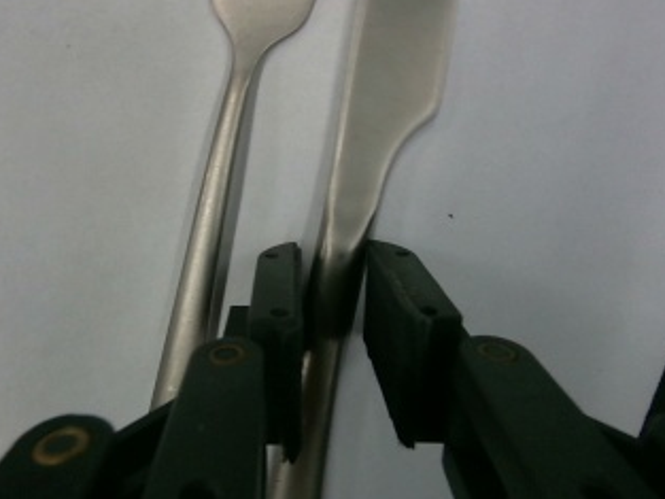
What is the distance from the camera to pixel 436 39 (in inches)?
4.04

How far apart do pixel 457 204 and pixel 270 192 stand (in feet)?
0.140

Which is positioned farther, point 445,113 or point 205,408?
point 445,113

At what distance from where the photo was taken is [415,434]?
7.5 centimetres

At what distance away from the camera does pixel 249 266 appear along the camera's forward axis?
0.349ft

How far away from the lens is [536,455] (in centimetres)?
5.1

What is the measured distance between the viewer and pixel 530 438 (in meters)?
0.053

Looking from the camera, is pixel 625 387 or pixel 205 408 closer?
pixel 205 408

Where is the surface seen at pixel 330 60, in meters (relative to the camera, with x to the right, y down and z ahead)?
(-0.001, -0.042, 0.102)

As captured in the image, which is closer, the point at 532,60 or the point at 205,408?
the point at 205,408

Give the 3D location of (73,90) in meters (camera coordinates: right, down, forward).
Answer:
(-0.059, -0.036, 0.098)

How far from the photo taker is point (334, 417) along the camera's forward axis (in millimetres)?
109

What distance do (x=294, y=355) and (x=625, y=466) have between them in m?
0.041

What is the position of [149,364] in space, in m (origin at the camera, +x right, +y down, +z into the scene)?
(-0.044, 0.028, 0.108)

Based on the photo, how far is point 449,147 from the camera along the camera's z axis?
0.106 meters

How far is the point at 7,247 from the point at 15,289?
10mm

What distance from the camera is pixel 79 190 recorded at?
0.332 ft

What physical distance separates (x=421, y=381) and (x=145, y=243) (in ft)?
0.226

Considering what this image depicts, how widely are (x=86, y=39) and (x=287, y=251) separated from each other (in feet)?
0.215

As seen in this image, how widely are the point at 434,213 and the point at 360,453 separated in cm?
6.1

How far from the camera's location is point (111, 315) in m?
0.105
